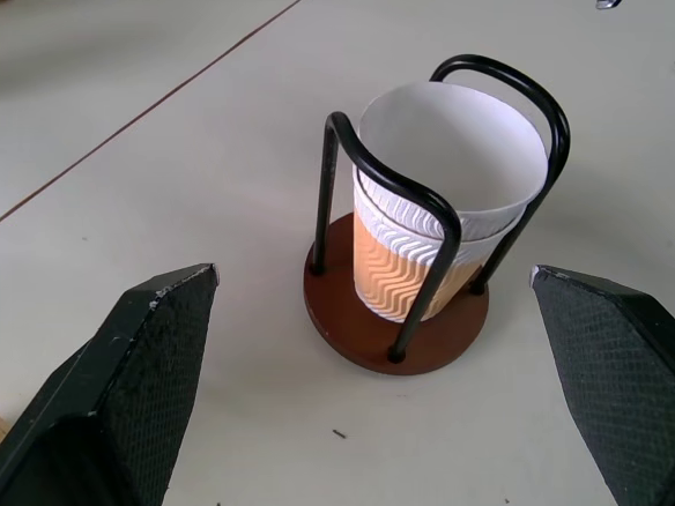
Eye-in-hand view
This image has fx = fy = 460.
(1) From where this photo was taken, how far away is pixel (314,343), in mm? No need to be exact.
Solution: Approx. 239 millimetres
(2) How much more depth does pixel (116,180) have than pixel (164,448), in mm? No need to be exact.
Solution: Approx. 214 millimetres
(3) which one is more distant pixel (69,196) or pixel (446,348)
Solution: Pixel (69,196)
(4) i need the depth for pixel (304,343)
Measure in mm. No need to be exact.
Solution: Approx. 239 millimetres
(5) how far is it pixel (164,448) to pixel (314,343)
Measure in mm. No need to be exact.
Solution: Approx. 167 millimetres
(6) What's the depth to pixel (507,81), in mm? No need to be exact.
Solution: Approx. 177 millimetres
